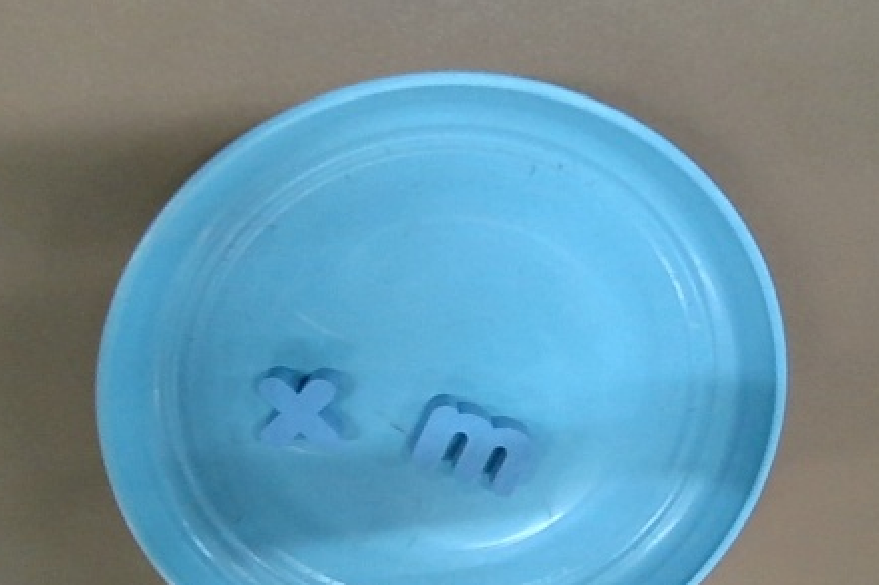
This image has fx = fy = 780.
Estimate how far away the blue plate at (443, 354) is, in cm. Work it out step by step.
Actual span: about 19.3 cm
Edge pixels: (97, 383), (785, 383)
Span in pixels = 785 - 97 = 688 px
Distance from the camera = focal length * actual span / span in pixels = 780 * 19.3 / 688 = 21.9 cm
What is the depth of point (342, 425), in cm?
24.3
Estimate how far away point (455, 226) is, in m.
0.222
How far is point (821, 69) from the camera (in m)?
0.219
